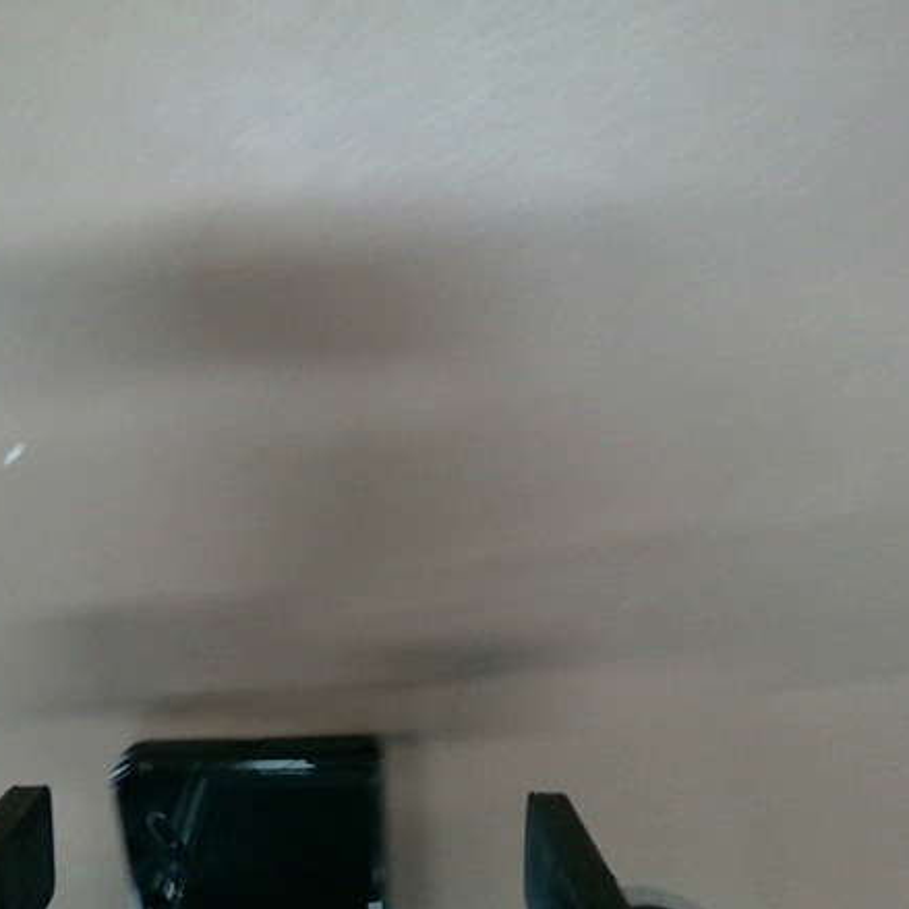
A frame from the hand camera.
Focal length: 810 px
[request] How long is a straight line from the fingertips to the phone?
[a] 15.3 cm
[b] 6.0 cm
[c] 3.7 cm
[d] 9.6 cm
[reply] [b] 6.0 cm
